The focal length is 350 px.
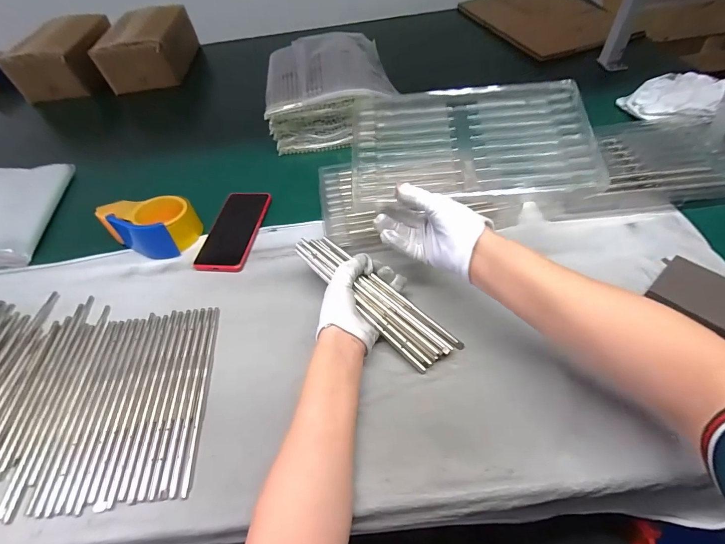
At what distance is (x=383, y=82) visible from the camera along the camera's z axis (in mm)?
670

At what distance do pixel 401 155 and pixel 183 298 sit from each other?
35.1 cm

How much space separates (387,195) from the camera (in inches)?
16.50

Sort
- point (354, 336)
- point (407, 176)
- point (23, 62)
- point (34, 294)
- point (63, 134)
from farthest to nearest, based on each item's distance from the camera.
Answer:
point (63, 134) → point (23, 62) → point (34, 294) → point (407, 176) → point (354, 336)

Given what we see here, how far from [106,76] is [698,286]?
1.173 m

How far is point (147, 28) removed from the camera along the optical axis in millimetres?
830

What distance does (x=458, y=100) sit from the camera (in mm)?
447

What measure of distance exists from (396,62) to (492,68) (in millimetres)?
302

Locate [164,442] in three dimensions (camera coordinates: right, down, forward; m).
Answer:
(-0.209, 0.180, 0.366)

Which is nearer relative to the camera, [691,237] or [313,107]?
[691,237]

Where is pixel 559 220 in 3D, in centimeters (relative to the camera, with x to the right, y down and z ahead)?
(28.8, -7.5, 51.1)

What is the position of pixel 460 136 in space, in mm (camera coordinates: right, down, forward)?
(126, -175, 448)

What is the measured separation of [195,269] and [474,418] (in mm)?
420

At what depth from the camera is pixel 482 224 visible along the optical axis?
1.127ft

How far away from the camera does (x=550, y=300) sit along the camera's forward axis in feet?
0.996

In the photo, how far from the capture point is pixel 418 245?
410 mm

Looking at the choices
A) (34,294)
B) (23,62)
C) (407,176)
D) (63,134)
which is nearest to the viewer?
(407,176)

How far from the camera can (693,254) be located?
437 millimetres

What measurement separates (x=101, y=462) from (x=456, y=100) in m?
0.576

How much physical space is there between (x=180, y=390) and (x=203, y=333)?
0.248 ft

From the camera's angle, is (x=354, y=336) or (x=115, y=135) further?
(x=115, y=135)

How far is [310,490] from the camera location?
29.2cm

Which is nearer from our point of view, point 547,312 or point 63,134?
point 547,312
